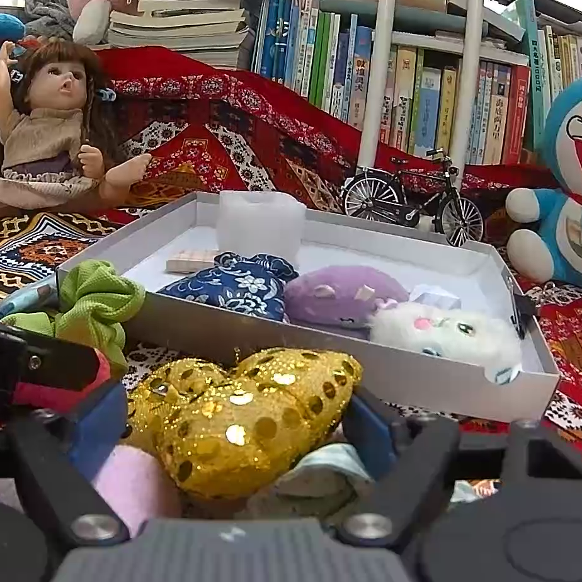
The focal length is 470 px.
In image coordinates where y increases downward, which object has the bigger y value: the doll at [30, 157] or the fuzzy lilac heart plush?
the fuzzy lilac heart plush
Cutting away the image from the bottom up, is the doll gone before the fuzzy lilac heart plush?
no
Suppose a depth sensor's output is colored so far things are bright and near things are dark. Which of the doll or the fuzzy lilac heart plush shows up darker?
the fuzzy lilac heart plush
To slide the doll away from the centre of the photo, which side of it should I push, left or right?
right
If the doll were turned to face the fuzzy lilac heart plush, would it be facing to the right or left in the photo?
right
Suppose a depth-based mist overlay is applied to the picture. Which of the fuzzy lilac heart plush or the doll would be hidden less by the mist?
the fuzzy lilac heart plush
